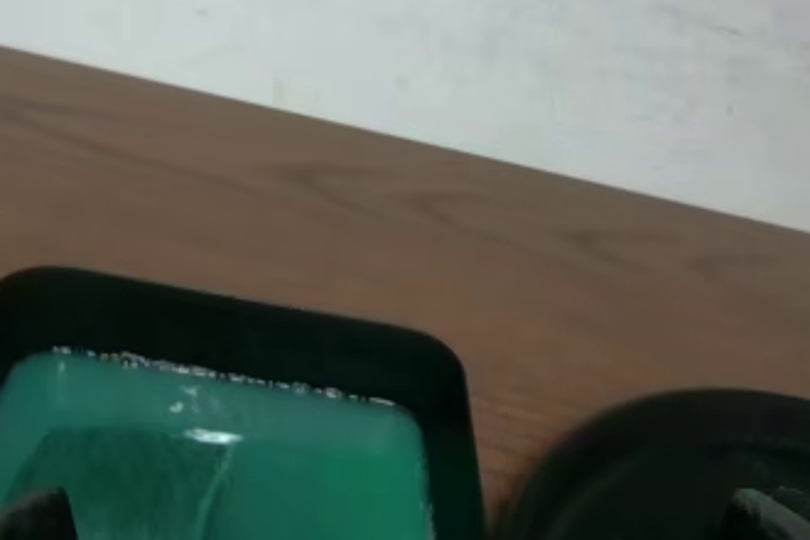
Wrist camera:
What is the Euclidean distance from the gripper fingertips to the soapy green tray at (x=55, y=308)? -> 255 mm.
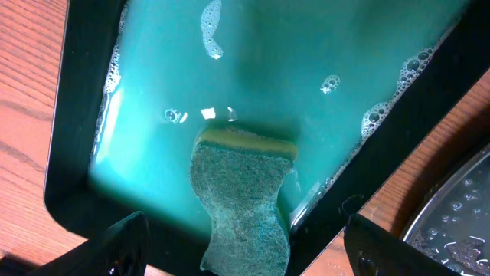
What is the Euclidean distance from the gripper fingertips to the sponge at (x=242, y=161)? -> 63 mm.
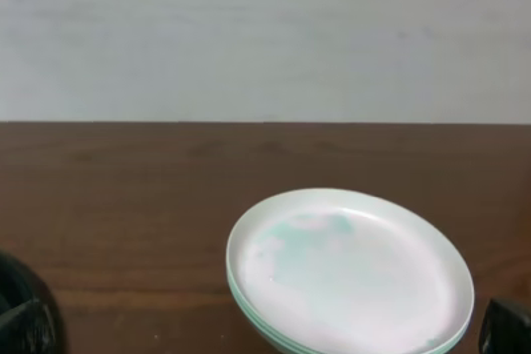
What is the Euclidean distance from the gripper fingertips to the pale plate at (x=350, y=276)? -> 264 mm.
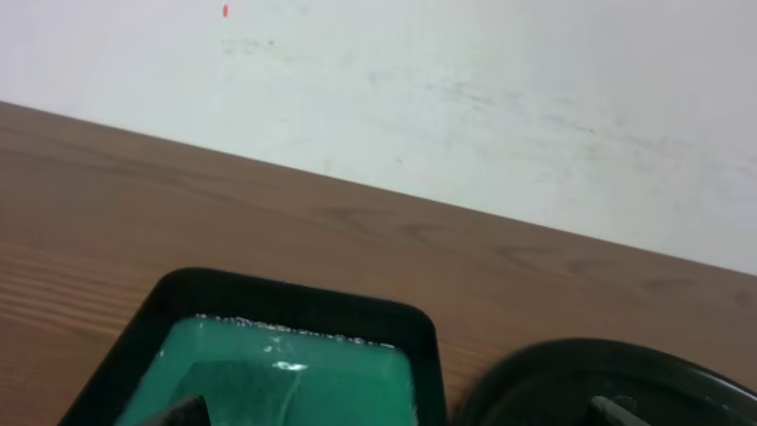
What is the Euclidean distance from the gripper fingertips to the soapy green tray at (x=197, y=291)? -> 255 mm.
